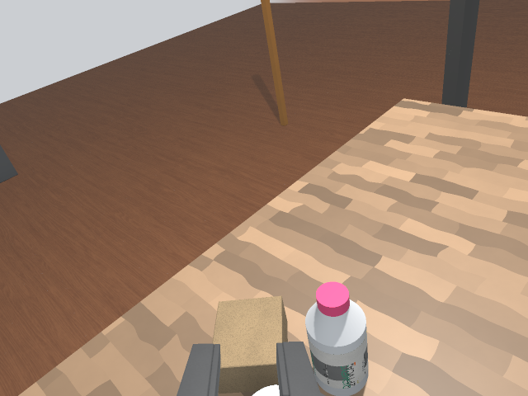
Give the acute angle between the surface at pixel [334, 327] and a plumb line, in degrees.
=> 33 degrees.
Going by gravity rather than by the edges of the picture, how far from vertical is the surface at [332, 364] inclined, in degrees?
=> 0 degrees.
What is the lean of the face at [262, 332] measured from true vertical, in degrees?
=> 90 degrees.
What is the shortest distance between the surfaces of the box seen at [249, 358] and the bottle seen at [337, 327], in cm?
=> 2.8 cm.
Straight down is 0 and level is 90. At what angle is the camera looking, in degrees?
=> 56 degrees.
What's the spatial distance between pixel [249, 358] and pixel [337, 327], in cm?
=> 10.6 cm.
